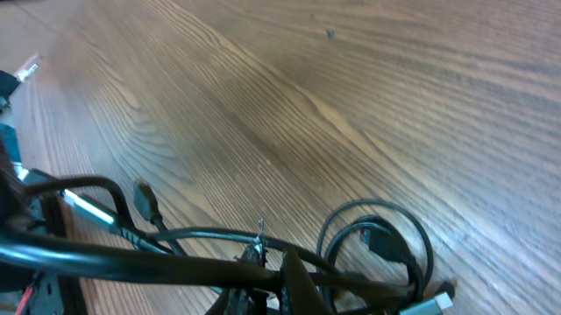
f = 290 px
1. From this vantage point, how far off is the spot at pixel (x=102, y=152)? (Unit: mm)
443 mm
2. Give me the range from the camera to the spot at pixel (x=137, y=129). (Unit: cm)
42.2 cm
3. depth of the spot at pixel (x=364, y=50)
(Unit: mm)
294 mm
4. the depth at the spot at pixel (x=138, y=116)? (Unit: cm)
43.1 cm
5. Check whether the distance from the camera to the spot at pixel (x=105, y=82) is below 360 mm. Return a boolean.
false
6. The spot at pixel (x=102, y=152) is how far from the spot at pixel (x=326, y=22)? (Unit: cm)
38.2 cm
